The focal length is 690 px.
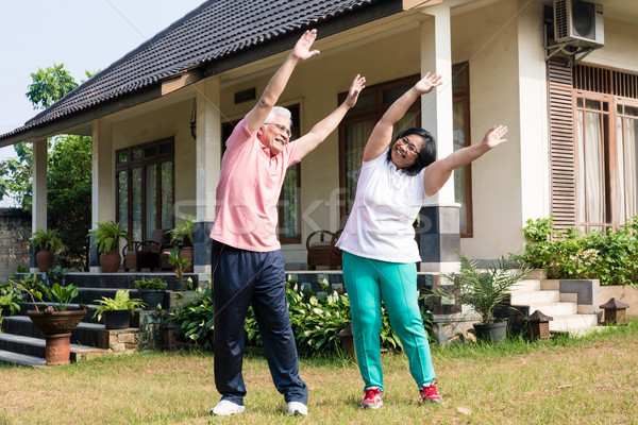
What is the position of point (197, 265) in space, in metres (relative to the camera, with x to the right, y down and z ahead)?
(-1.54, 0.67, 8.73)

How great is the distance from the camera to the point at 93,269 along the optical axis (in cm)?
1098

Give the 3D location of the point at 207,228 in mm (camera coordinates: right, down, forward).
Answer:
(-1409, 209, 8750)

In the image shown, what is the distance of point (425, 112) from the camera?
6.88m

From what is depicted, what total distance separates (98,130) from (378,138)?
8.72 meters

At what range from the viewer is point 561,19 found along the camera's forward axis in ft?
25.0

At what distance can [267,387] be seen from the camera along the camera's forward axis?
5.11m

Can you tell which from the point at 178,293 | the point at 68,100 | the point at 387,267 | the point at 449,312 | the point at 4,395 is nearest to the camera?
the point at 387,267

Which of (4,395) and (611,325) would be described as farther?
(611,325)

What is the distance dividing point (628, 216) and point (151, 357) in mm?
6129

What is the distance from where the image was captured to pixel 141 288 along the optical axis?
8.12 metres

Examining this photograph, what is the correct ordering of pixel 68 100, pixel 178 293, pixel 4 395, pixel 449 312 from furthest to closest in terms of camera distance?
pixel 68 100 → pixel 178 293 → pixel 449 312 → pixel 4 395

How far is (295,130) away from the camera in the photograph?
10.5 meters

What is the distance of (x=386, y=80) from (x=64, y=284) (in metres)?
5.98

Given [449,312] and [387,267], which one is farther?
[449,312]

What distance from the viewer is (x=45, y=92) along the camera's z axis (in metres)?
25.7

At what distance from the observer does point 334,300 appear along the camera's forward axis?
6.85 m

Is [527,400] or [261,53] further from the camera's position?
[261,53]

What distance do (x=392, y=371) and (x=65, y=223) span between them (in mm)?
12048

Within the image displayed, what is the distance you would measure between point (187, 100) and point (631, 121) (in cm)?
717

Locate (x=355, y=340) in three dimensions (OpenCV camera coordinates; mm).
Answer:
(209, 731, 3939)

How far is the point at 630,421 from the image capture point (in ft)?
11.4

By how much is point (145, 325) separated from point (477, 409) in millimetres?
4765
